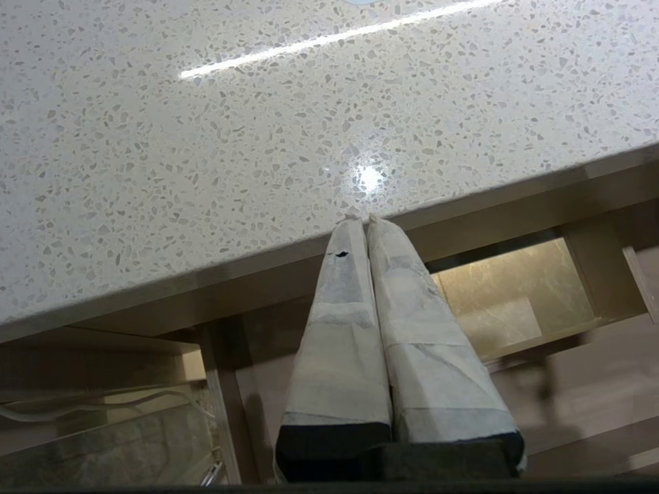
depth to the point at column 601, row 422: 0.752m
distance from the point at column 259, row 131 to the point at column 218, row 179: 0.034m
nearer the camera, the point at column 597, row 422 or the point at column 597, row 147: the point at column 597, row 147
viewer distance to the point at column 493, row 99: 0.239m
line length the point at column 601, row 422 to the point at column 597, row 147: 0.709m
distance from camera to the point at column 116, row 244: 0.224m
